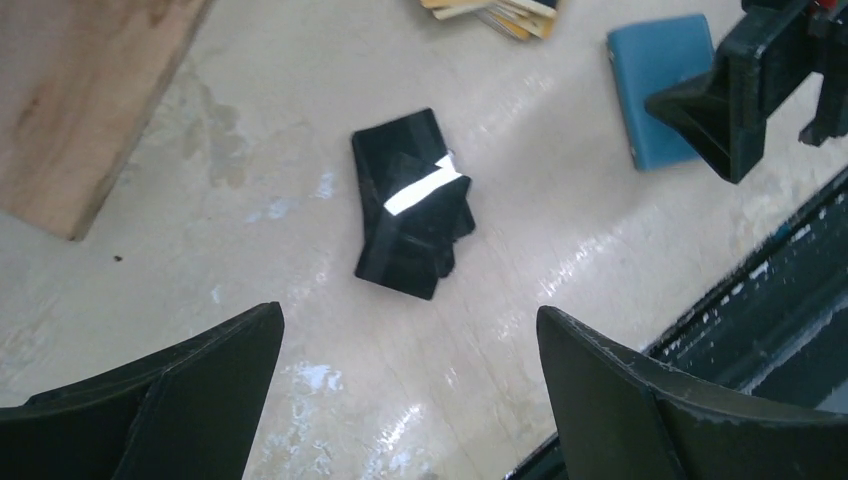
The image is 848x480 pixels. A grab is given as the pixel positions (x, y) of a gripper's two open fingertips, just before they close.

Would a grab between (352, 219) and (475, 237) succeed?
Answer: Yes

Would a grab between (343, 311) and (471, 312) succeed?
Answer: No

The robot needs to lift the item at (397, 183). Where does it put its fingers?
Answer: [[350, 209], [478, 205]]

